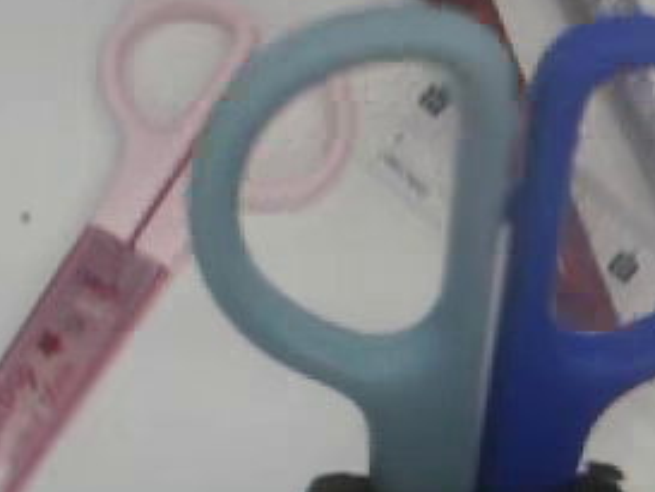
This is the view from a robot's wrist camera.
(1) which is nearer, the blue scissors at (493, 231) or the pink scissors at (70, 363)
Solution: The blue scissors.
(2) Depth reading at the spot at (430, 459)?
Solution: About 11.1 centimetres.
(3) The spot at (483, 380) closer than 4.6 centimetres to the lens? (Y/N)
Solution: N.
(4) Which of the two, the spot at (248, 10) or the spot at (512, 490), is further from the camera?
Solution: The spot at (248, 10).
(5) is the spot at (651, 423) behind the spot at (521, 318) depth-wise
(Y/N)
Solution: Y.
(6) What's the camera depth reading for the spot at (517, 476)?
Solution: About 11.2 centimetres.
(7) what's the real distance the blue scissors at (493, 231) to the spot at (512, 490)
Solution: About 2.7 centimetres.
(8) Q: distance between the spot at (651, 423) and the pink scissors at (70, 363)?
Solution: About 11.4 centimetres.
